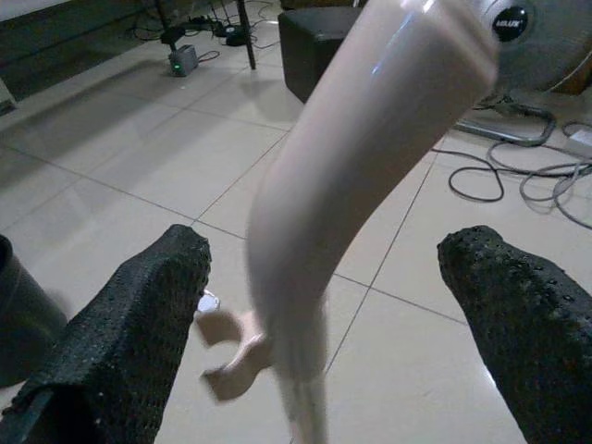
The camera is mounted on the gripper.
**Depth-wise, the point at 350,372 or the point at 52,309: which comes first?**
The point at 350,372.

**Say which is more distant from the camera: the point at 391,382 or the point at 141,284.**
The point at 391,382.

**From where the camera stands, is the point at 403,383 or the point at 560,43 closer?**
The point at 403,383.

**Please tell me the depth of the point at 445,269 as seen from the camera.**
10.5 centimetres.

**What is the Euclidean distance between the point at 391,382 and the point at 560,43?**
101.7 centimetres.

